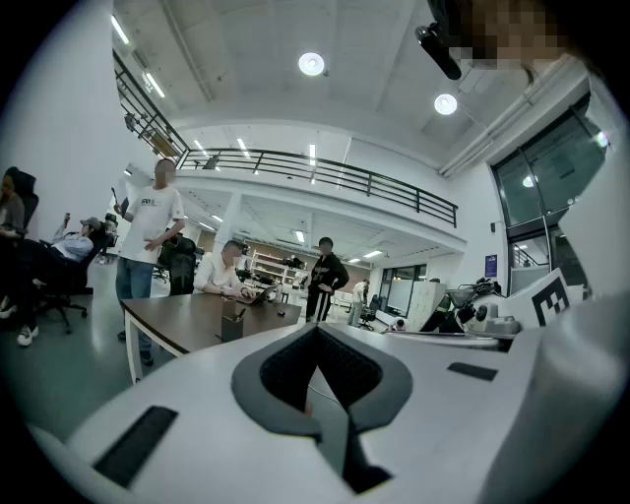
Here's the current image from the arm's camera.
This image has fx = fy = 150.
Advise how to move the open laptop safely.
close it gently, then lift its base with both hands

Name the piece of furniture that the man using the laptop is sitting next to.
a brown-topped table

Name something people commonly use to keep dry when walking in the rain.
an umbrella

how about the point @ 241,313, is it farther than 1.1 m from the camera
No

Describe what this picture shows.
A fisheye view past a gripper shows people sitting and standing in a bright, high-ceilinged workspace with a table, office chairs and a railed upper level.

